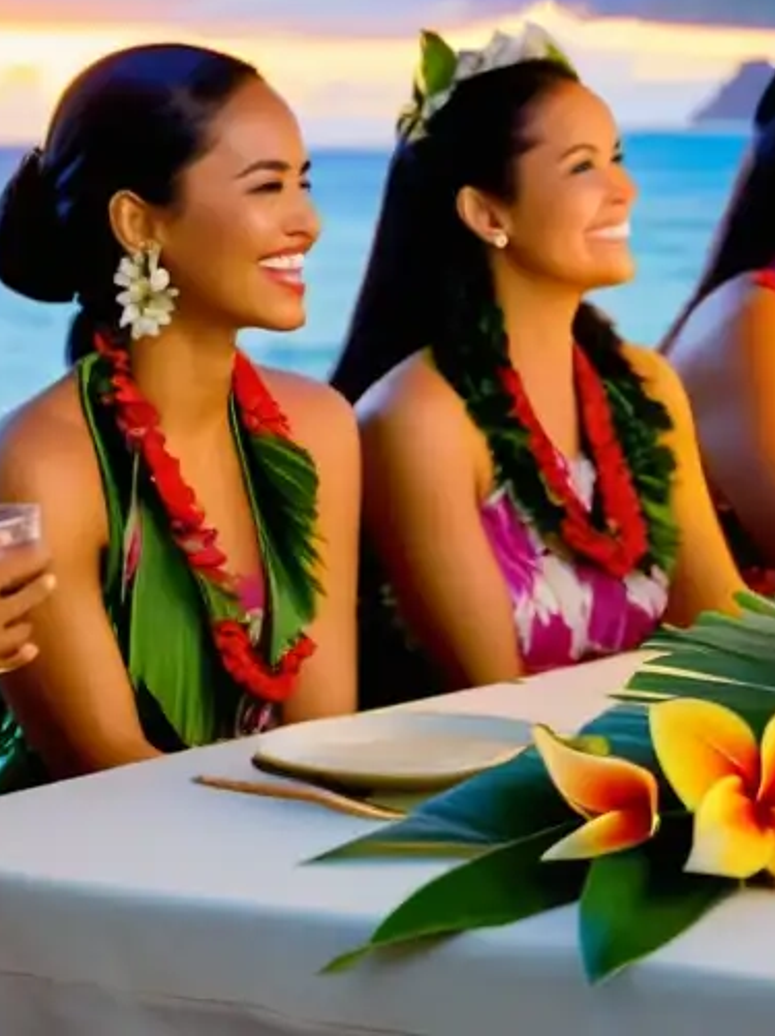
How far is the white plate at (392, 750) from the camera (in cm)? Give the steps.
Endpoints: (255, 750), (525, 748)
True span ≈ 22.3 cm
Span in pixels = √((525 - 255)² + (750 - 748)²) = 270 px
Focal length ≈ 2750 px
Depth = focal length · true span / span in pixels = 2750 · 22.3 / 270 = 227.1 cm
